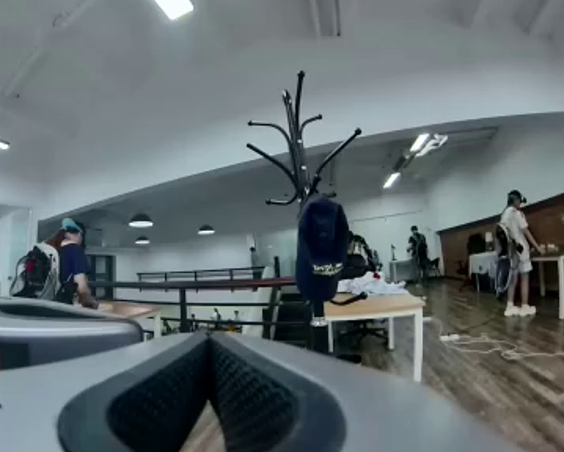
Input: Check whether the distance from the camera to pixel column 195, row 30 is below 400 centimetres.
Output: Yes.
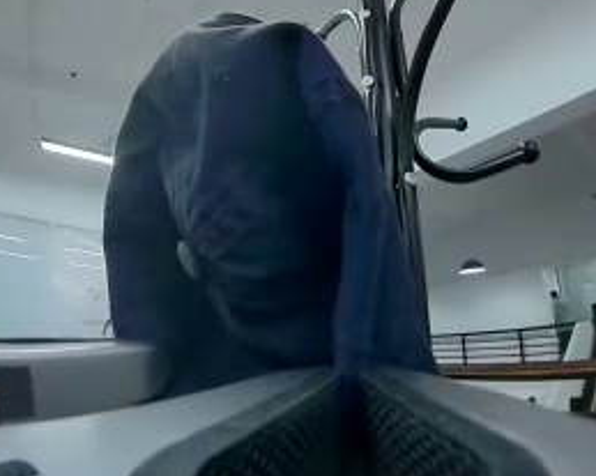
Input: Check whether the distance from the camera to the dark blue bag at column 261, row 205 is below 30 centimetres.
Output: Yes.
